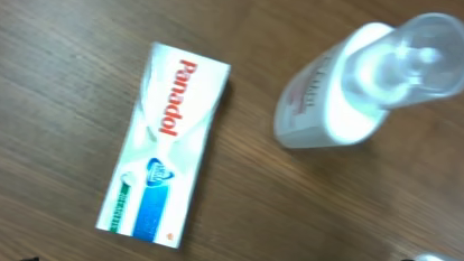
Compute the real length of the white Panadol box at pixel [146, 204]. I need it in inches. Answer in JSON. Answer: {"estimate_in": 4.6}
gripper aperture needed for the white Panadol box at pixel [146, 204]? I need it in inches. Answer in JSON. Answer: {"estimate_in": 1.9}
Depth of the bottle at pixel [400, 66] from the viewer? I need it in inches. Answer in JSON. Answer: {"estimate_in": 5.0}
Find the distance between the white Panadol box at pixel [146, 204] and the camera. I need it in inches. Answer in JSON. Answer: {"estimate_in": 8.7}
